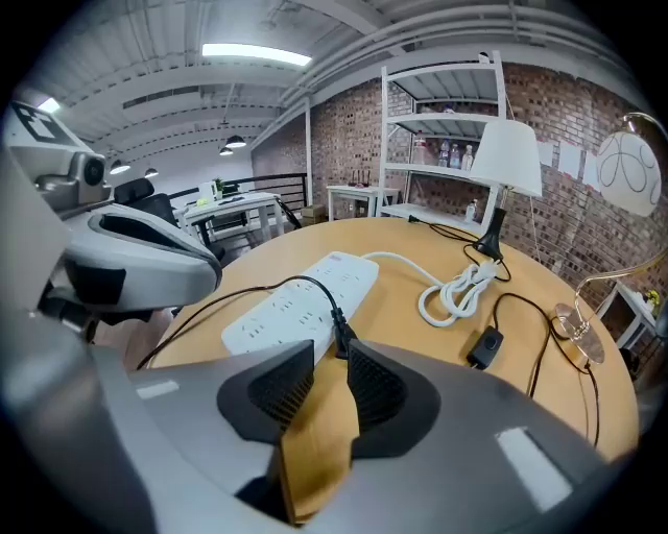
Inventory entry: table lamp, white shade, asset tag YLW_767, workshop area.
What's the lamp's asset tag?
It's YLW_767.

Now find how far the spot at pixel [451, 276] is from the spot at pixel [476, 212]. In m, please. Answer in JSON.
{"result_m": 1.541}

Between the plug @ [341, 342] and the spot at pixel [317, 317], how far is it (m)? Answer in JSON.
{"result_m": 0.036}

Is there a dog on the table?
No, there's no dog.

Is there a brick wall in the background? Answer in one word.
Yes

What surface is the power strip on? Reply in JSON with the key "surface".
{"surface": "round wooden table"}

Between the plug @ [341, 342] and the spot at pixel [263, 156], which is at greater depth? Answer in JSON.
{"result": "spot at pixel [263, 156]"}

